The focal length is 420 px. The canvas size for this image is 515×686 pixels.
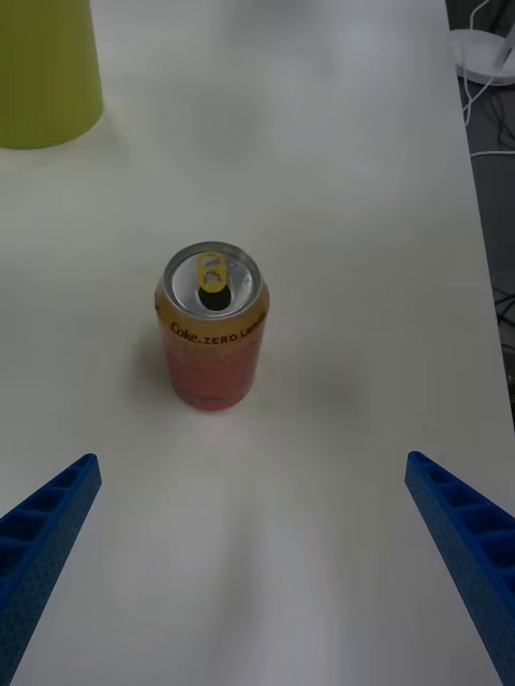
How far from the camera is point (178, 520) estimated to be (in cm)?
27.9

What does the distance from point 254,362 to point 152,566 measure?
145mm

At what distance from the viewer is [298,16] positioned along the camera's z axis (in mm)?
666

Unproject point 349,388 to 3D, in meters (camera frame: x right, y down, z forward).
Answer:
(0.075, 0.035, 0.339)

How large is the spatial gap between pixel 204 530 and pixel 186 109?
1.570ft

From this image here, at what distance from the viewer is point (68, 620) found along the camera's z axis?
0.247m

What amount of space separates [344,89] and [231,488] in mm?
542

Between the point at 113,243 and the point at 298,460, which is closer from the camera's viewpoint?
the point at 298,460

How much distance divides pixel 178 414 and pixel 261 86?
0.466 meters

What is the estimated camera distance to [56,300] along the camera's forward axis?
0.360 metres

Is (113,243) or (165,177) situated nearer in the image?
(113,243)

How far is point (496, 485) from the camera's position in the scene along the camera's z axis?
0.306 metres

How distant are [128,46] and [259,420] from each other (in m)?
0.569

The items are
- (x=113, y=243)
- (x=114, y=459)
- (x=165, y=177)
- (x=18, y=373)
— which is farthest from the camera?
(x=165, y=177)

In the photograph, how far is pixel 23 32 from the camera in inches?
14.56

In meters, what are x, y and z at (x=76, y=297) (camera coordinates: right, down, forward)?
(-0.155, -0.041, 0.363)

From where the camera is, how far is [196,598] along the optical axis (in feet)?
0.845

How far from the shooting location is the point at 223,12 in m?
0.652

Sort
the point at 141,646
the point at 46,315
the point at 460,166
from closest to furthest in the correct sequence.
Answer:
1. the point at 141,646
2. the point at 46,315
3. the point at 460,166

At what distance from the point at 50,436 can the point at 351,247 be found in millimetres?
315

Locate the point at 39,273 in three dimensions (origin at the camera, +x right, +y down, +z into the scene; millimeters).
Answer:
(-193, -64, 373)

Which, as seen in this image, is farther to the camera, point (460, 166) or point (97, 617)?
point (460, 166)

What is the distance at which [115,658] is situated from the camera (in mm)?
239
